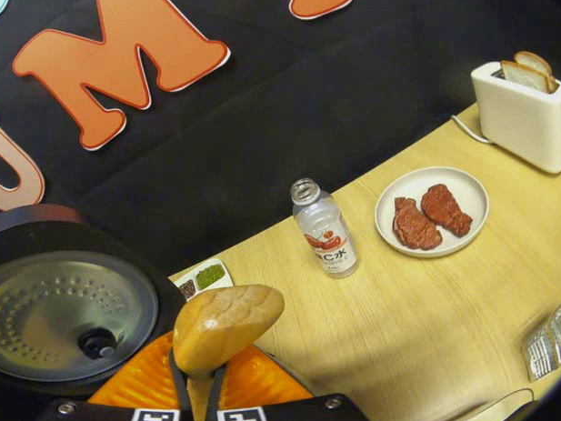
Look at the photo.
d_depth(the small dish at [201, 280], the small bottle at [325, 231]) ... 20.0 cm
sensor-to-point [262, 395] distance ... 8.5 cm
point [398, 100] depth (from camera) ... 62.8 cm
